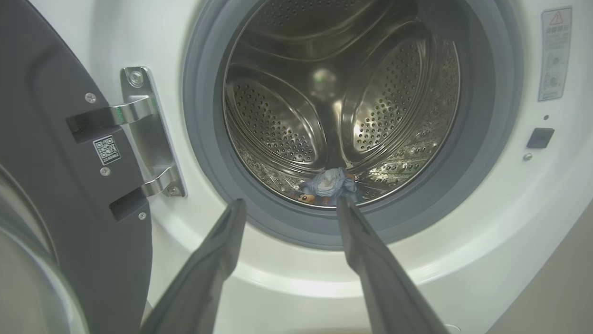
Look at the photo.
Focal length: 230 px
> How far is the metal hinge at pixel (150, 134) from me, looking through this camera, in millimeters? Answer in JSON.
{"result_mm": 215}
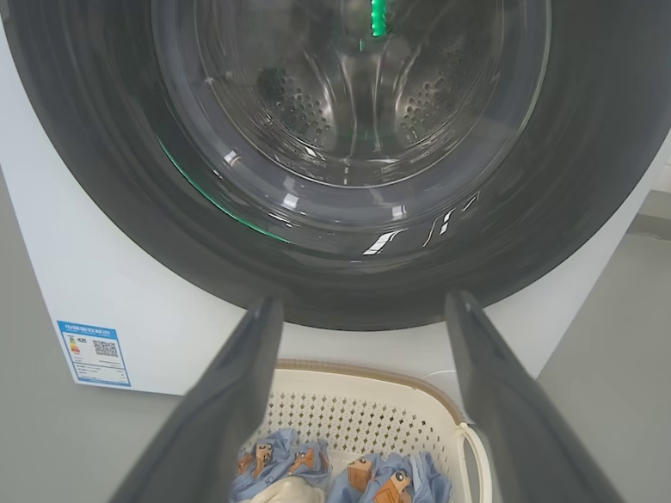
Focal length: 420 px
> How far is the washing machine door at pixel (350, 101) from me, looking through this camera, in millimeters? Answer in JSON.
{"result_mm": 376}
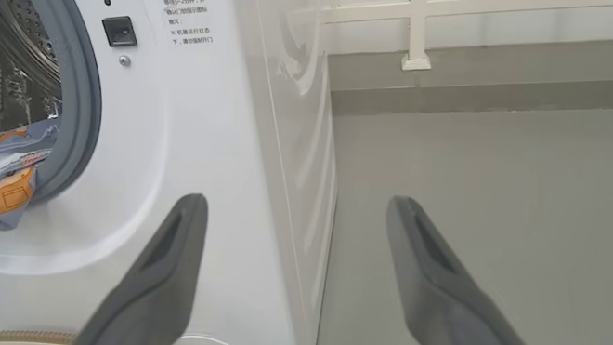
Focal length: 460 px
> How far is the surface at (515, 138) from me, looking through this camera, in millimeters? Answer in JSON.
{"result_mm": 935}
